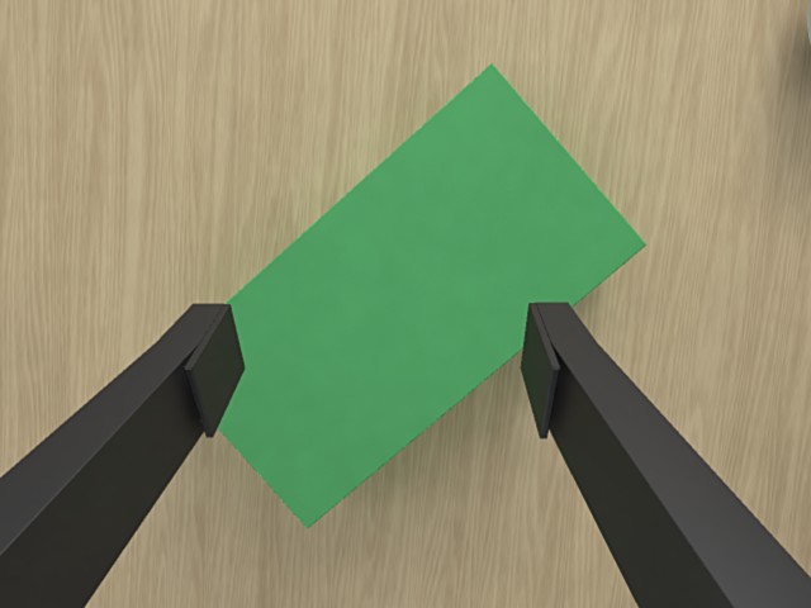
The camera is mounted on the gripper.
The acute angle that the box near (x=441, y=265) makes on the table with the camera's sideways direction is 41 deg.
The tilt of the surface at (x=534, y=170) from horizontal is 0 deg.
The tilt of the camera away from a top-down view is 5 deg.
